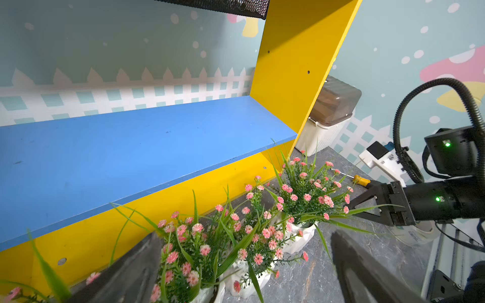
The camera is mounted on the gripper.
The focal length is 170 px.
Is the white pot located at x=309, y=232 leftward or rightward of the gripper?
right
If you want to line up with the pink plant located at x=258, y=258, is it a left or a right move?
right
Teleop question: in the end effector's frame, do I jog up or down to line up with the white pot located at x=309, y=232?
down
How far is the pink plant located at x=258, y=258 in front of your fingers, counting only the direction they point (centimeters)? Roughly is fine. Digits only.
6
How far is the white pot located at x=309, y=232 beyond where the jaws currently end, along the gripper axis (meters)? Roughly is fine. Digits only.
0.14
